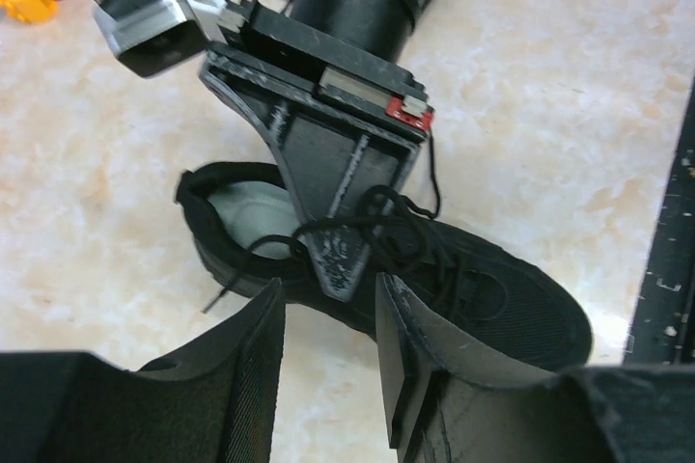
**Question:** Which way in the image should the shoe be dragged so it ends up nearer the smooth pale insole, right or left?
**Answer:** left

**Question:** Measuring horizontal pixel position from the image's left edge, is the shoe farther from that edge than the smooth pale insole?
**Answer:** yes

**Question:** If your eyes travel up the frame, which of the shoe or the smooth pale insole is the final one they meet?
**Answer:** the smooth pale insole

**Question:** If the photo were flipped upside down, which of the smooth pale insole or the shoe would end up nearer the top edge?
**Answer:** the shoe

